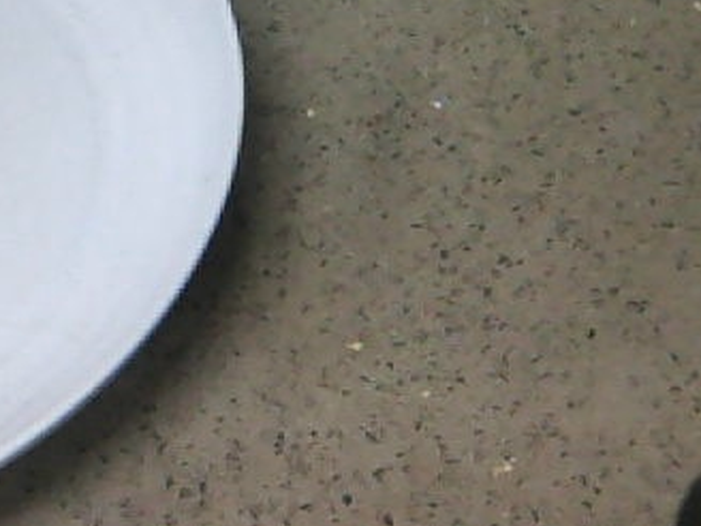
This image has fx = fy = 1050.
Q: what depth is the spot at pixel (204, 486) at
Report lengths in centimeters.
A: Looks like 23.3 cm.
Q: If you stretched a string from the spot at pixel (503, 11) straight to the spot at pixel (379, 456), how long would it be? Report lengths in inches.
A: Around 5.6 in, point to point.
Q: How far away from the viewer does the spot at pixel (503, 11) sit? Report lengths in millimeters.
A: Around 313 mm.
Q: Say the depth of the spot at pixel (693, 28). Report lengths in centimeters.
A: The camera is 31.5 cm from the spot at pixel (693, 28).
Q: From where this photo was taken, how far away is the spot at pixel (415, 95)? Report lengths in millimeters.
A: About 295 mm from the camera.
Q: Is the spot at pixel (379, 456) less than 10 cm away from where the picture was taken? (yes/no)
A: no
